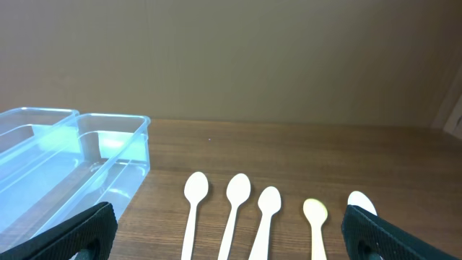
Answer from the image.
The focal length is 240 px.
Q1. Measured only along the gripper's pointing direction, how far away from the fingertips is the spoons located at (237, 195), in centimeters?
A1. Roughly 21.4 centimeters.

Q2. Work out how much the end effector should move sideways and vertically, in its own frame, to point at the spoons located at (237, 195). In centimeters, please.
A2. Right by 1.1 centimeters and down by 17.1 centimeters.

